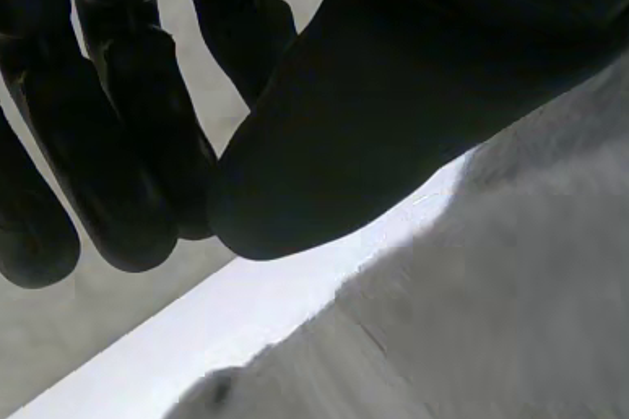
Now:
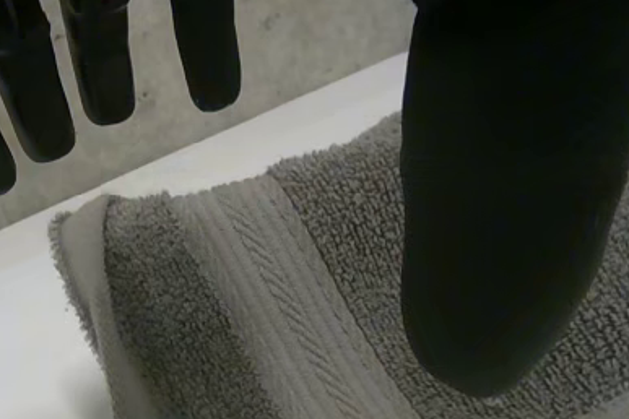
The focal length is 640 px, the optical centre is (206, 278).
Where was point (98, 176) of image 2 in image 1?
[160, 298]
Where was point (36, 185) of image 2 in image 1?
[106, 318]
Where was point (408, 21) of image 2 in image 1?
hidden
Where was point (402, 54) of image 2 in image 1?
hidden
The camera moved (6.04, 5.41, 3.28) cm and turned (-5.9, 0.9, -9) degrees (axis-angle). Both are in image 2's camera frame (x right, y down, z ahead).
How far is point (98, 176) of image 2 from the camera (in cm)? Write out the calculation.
Match in image 1: (160, 298)
Lens distortion: small
Without the rotation = (160, 298) rotated by (5.9, -0.9, 9) degrees = (152, 224)
Parallax in x = 152 − 98 = 54 px
Pixels from centre = 152 − 206 = -54 px
Depth = (focal length × move right − pixels from centre × move ahead) / parallax = (640 × 6.04 − (-54) × 3.28) / 54 = (3865.6 − (-177.12)) / 54 = 4042.72 / 54 = 74.9 cm
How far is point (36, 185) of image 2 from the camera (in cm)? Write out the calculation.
Match in image 1: (106, 318)
Lens distortion: small
Without the rotation = (106, 318) rotated by (5.9, -0.9, 9) degrees = (96, 235)
Parallax in x = 96 − 36 = 60 px
Pixels from centre = 96 − 206 = -110 px
Depth = (focal length × move right − pixels from centre × move ahead) / parallax = (640 × 6.04 − (-110) × 3.28) / 60 = (3865.6 − (-360.8)) / 60 = 4226.4 / 60 = 70.4 cm
